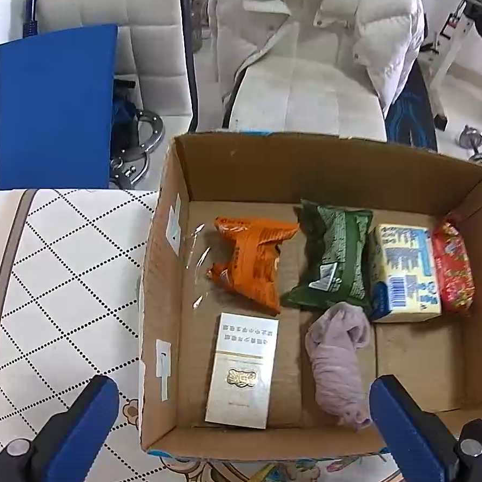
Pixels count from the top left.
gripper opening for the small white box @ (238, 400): 5.5 centimeters
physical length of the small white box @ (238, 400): 10.5 centimeters
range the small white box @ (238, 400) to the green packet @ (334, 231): 18.6 centimeters
